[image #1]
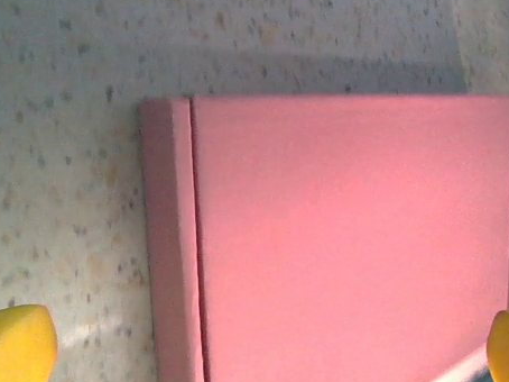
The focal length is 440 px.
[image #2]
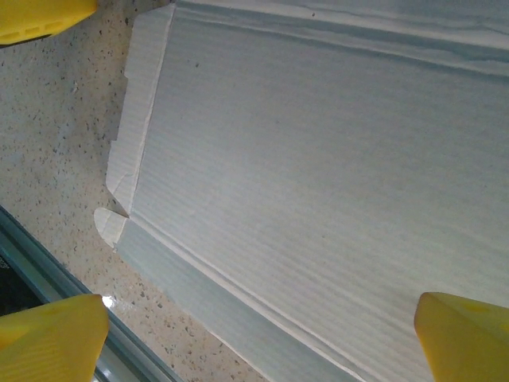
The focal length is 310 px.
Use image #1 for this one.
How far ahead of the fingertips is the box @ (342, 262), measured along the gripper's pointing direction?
5.8 centimetres
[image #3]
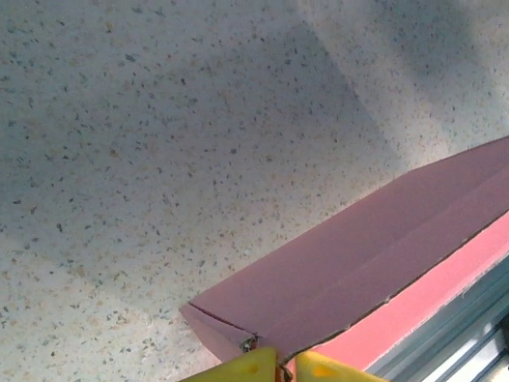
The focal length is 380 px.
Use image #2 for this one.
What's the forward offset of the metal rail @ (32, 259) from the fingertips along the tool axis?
16.4 centimetres
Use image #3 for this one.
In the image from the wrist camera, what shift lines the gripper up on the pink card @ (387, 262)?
3.3 centimetres right, 0.9 centimetres up
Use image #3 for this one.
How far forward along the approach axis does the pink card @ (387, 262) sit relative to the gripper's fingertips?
3.7 centimetres
